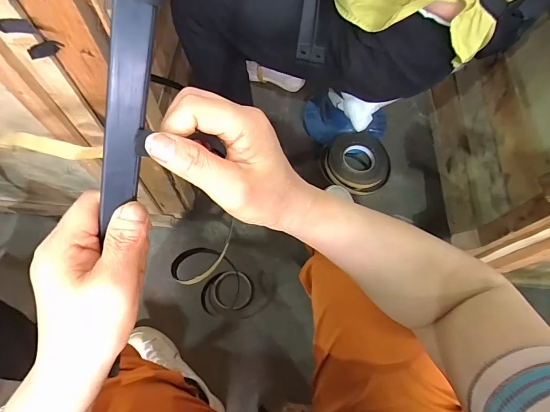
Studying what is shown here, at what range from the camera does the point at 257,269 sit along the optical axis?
2.462ft

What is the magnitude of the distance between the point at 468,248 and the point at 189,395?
22.42 inches

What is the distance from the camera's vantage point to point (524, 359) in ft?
0.703

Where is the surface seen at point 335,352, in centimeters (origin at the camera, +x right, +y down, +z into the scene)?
(6.6, 16.1, 36.8)

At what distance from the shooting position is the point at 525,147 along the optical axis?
22.95 inches

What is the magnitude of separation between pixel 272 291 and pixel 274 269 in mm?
50

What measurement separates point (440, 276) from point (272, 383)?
528 mm

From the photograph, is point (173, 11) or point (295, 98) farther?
point (295, 98)

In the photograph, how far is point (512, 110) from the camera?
2.061ft

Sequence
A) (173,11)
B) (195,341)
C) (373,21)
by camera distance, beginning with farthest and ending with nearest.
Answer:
(195,341)
(173,11)
(373,21)

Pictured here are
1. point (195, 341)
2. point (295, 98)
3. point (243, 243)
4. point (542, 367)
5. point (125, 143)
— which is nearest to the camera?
point (125, 143)

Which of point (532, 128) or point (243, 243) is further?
point (243, 243)

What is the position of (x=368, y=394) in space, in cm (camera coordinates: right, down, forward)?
(9.5, 19.3, 34.4)

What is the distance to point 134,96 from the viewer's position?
0.576 feet

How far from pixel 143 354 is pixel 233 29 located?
0.592 m

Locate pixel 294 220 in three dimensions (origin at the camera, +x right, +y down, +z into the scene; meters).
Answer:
(0.014, 0.010, 0.235)

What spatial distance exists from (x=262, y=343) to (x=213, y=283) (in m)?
0.166

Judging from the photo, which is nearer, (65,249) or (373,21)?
(65,249)

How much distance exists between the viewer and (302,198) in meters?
0.229

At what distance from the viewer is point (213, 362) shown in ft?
2.211

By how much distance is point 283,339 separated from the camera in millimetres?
719

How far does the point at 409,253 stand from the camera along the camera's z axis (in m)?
0.264

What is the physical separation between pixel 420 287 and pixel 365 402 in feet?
0.547
